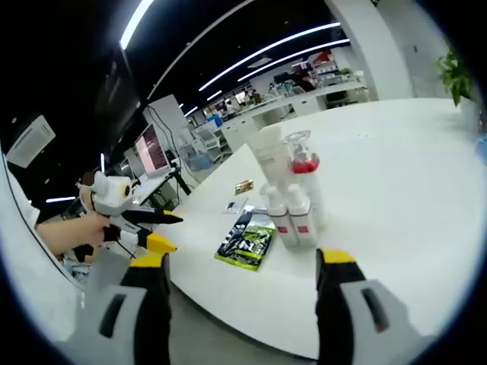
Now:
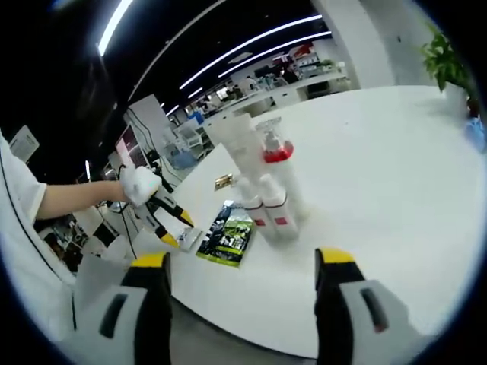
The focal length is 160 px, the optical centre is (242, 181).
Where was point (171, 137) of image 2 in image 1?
[189, 138]
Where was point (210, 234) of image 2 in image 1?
[229, 238]
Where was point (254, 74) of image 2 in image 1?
[273, 80]
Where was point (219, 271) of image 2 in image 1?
[237, 274]
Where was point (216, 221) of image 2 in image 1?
[236, 225]
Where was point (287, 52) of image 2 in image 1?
[306, 58]
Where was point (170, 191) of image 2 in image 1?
[188, 192]
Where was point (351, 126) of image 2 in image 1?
[370, 139]
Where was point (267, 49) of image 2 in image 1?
[286, 55]
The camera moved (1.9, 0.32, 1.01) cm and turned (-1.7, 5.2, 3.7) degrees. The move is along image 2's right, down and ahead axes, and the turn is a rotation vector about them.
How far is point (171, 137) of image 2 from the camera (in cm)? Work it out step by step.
Match in image 1: (189, 138)
Lens distortion: too large to triangulate
Estimated depth ≈ 373.3 cm
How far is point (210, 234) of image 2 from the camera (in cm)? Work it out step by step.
Match in image 1: (229, 238)
Lens distortion: small
With the camera's turn undone = (229, 238) rotated by (1.7, -5.2, -3.7) degrees = (218, 234)
Disparity in x = 218 − 210 = 8 px, too small to triangulate
Estimated depth ≈ 32.7 cm
